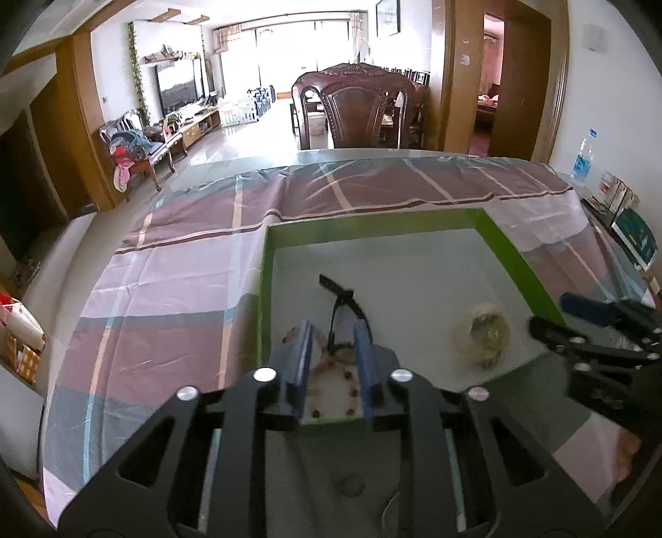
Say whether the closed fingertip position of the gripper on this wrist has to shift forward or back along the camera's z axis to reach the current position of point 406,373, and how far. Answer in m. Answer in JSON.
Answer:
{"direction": "back", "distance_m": 0.053}

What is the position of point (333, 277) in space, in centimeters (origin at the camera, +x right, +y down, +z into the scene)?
(0.3, 1.7, 30.8)

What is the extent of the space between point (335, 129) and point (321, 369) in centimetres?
86.8

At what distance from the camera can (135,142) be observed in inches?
74.52

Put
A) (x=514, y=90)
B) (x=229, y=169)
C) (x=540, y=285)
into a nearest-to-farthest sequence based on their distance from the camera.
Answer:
(x=540, y=285)
(x=229, y=169)
(x=514, y=90)

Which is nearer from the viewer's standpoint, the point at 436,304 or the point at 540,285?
the point at 540,285

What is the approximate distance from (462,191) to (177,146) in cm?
366.4

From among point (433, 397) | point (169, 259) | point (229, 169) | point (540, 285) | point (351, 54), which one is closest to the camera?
point (433, 397)

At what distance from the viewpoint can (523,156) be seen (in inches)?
83.90

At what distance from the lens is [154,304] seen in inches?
11.28

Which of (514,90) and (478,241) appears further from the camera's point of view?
(514,90)

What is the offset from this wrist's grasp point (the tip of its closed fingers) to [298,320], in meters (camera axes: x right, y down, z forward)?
(-0.035, 0.027, 0.136)

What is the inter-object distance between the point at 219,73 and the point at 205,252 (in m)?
5.685

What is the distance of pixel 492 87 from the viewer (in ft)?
13.166

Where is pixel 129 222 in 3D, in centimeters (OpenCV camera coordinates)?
(-196.5, -39.5, 188.9)

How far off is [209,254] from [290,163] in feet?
1.055

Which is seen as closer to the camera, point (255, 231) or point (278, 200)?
point (255, 231)

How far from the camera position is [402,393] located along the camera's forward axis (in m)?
0.071

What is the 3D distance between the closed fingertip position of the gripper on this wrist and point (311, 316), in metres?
0.144

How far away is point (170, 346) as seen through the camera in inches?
9.59

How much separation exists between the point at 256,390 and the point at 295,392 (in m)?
0.013

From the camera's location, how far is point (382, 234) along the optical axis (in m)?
0.301

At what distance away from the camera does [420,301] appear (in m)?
0.278

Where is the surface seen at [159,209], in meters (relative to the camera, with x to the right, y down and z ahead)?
(-0.371, -0.115, 0.452)

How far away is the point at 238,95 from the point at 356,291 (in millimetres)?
5080

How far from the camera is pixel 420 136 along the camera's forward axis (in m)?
2.285

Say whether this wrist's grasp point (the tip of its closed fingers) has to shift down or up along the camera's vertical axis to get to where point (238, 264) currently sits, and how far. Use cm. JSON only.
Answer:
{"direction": "up", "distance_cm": 3.3}
